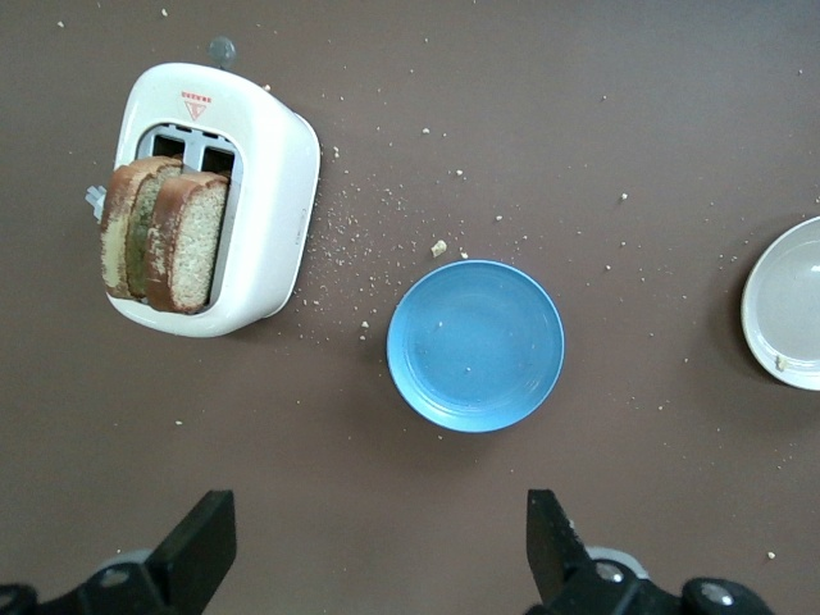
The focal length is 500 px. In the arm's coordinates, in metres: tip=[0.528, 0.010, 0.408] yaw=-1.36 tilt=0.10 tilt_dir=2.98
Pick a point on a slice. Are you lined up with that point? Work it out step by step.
Slice: pixel (186, 221)
Where the gripper would land: (418, 302)
Error right in the image ≈ -0.155 m
Error up in the image ≈ 0.094 m
Image right, in the arm's axes = (cos(yaw), sin(yaw)) = (cos(-1.36), sin(-1.36)) = (0.209, -0.978)
Image up, in the arm's axes = (-sin(yaw), cos(yaw)) = (0.978, 0.209)
Move = error right × image right + error up × image up = -0.155 × (0.209, -0.978) + 0.094 × (0.978, 0.209) = (0.060, 0.171) m
New position = tip + move = (0.528, 0.010) + (0.060, 0.171) = (0.588, 0.181) m
Length of the move = √(0.060² + 0.171²) = 0.181 m
Lined up (within 0.02 m)? 0.181 ≥ 0.02, so no
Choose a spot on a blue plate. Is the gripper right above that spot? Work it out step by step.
Blue plate: pixel (477, 332)
Where the gripper would land: (418, 302)
Error right in the image ≈ 0.066 m
Error up in the image ≈ -0.037 m
Image right, in the arm's axes = (cos(yaw), sin(yaw)) = (cos(-1.36), sin(-1.36)) = (0.209, -0.978)
Image up, in the arm's axes = (-sin(yaw), cos(yaw)) = (0.978, 0.209)
Move = error right × image right + error up × image up = 0.066 × (0.209, -0.978) + (-0.037) × (0.978, 0.209) = (-0.022, -0.072) m
New position = tip + move = (0.528, 0.010) + (-0.022, -0.072) = (0.506, -0.062) m
Length of the move = √((-0.022)² + (-0.072)²) = 0.075 m
Lined up (within 0.02 m)? 0.075 ≥ 0.02, so no
